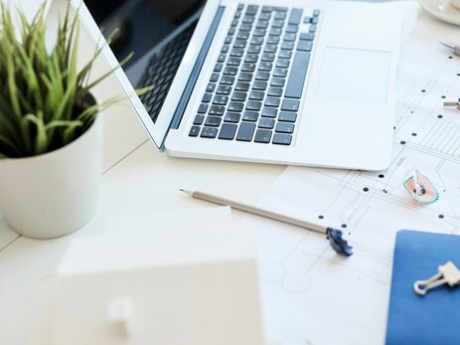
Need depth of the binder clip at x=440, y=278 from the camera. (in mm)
Estimated at 1065 millimetres.

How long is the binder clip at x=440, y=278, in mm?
About 51 millimetres, I think.

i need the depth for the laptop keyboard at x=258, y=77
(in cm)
Approximately 129.9 centimetres.

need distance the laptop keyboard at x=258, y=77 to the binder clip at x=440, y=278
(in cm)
Close to 38.1 centimetres.

